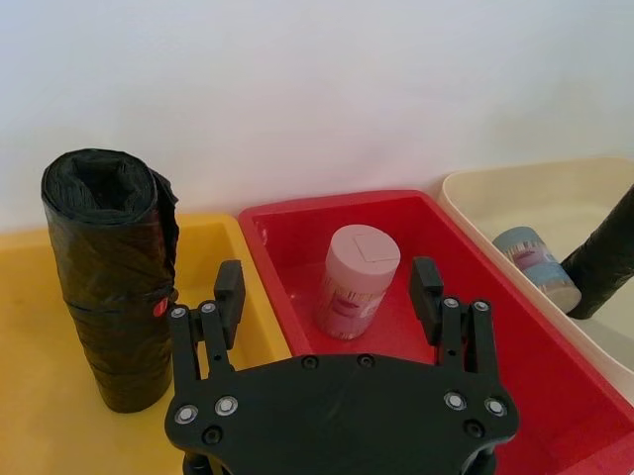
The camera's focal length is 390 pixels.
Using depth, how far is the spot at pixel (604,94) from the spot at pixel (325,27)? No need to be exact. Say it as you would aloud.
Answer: Three hundred eighty-eight millimetres.
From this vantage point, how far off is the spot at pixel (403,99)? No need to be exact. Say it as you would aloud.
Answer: Three hundred eleven millimetres.
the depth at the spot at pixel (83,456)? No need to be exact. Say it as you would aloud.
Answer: Two hundred twenty millimetres.
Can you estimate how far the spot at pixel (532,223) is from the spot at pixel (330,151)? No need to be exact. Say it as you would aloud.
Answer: Three hundred sixty millimetres.
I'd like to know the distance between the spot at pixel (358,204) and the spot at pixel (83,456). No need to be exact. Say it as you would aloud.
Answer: Two hundred sixty-three millimetres.
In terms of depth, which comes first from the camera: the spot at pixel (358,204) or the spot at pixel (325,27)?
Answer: The spot at pixel (325,27).
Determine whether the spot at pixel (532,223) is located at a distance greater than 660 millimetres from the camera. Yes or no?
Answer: No.
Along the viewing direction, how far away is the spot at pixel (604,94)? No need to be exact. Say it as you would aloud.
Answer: Four hundred forty-six millimetres.
